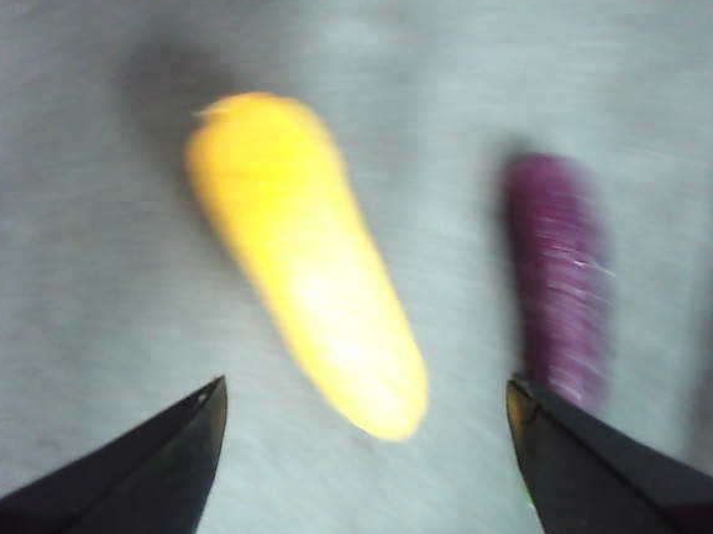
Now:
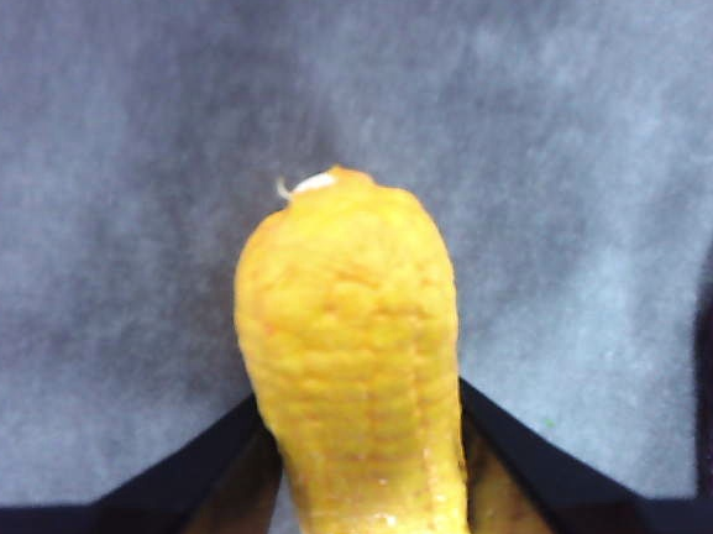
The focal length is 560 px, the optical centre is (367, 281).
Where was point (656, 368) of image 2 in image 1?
[458, 239]
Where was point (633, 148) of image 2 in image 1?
[425, 103]
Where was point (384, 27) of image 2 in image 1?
[277, 24]
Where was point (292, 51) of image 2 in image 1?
[225, 33]
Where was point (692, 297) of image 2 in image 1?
[472, 194]
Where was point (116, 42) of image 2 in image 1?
[122, 22]
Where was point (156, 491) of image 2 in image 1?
on the gripper
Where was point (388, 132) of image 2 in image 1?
[284, 84]
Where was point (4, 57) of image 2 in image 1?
[55, 26]
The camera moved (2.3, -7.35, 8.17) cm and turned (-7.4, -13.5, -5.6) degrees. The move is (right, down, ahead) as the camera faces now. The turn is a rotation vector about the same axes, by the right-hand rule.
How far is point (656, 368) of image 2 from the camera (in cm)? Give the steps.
In image 1: (458, 239)
Lens distortion: small
With the camera's turn undone = (458, 239) rotated by (7.4, 13.5, 5.6) degrees = (613, 176)
Shift in y = 176 - 368 = -192 px
Pixels from centre = 176 - 281 = -105 px
Depth = (focal length × move down - pixels from centre × move ahead) / shift = (560 × (-7.35) - (-105) × 8.17) / (-192) = (-4116 - (-857.85)) / (-192) = -3258.15 / (-192) = 17.0 cm
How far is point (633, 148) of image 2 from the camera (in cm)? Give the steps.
In image 1: (425, 103)
Lens distortion: small
With the camera's turn undone = (425, 103) rotated by (7.4, 13.5, 5.6) degrees = (595, 20)
Shift in y = 20 - 148 = -128 px
Pixels from centre = 20 - 281 = -261 px
Depth = (focal length × move down - pixels from centre × move ahead) / shift = (560 × (-7.35) - (-261) × 8.17) / (-128) = (-4116 - (-2132.37)) / (-128) = -1983.63 / (-128) = 15.5 cm
